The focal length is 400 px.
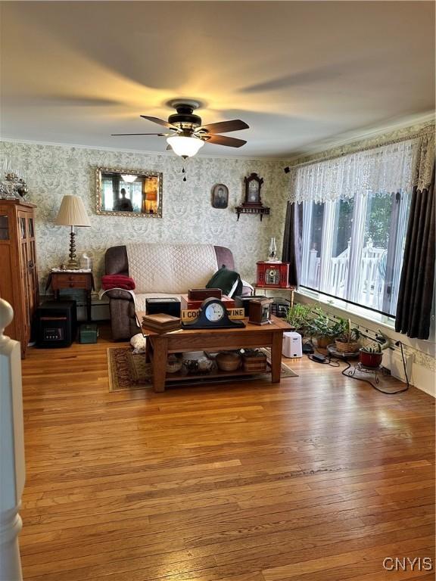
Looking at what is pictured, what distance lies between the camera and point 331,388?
354 centimetres

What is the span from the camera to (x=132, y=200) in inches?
215

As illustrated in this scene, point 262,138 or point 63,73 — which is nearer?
point 63,73

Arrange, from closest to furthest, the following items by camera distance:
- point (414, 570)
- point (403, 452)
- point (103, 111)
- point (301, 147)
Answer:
point (414, 570)
point (403, 452)
point (103, 111)
point (301, 147)

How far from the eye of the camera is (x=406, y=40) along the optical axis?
6.66 feet

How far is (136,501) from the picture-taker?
206cm

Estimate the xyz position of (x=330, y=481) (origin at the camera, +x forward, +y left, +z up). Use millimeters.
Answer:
(2264, -641, -1089)

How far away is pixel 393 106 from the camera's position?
317 centimetres

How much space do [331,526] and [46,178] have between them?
16.1 feet

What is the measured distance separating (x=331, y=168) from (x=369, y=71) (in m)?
2.34

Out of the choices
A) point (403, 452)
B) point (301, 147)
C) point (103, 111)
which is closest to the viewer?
point (403, 452)

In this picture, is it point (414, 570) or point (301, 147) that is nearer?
point (414, 570)

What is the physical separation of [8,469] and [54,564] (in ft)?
4.05

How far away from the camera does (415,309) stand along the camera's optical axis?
345 centimetres

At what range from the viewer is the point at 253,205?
5902 millimetres

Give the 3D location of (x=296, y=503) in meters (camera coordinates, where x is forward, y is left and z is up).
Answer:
(2.07, -0.41, -1.11)

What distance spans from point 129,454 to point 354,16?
2626 millimetres

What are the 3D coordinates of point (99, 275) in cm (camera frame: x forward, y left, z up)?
(549, 164, 20)

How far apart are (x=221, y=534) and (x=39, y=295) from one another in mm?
4201

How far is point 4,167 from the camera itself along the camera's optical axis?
4891mm

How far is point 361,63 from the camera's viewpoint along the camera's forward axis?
2.32 meters

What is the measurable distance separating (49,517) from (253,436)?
1.32 m

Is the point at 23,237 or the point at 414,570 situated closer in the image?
the point at 414,570
